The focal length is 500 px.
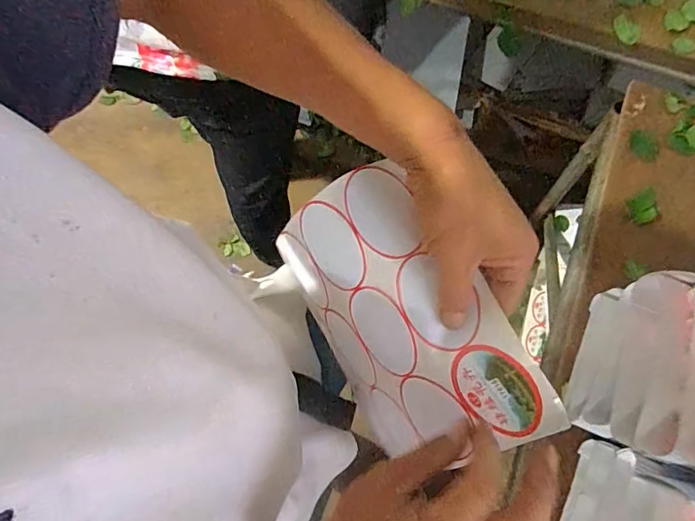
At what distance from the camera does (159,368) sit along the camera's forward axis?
0.267 meters

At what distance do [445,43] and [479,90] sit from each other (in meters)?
0.141

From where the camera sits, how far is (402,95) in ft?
1.022

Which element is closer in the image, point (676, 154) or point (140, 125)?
point (676, 154)

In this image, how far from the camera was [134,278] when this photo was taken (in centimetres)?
27.1

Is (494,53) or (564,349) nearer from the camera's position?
(564,349)

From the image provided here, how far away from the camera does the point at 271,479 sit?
36.0 cm

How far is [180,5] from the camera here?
30.4cm

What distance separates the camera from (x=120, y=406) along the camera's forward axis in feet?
0.785

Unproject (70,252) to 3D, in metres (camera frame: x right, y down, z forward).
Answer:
(-0.125, -0.004, 0.240)

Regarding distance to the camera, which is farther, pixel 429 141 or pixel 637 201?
pixel 637 201

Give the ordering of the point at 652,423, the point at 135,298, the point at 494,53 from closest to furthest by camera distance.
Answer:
the point at 135,298, the point at 652,423, the point at 494,53

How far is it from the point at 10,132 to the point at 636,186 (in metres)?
0.720

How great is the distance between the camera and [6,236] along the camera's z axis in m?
0.214

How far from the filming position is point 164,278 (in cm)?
28.8

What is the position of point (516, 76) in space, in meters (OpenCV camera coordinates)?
(0.412, -0.448, 1.189)

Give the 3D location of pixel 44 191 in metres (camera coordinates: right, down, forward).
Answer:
(-0.129, -0.030, 0.227)

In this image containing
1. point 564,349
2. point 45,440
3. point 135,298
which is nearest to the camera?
point 45,440

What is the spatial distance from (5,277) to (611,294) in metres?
0.618

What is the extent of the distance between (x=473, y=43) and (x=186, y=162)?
860 millimetres

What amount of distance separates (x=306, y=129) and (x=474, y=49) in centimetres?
56.7

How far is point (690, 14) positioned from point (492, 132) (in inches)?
25.18

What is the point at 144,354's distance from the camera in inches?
10.34
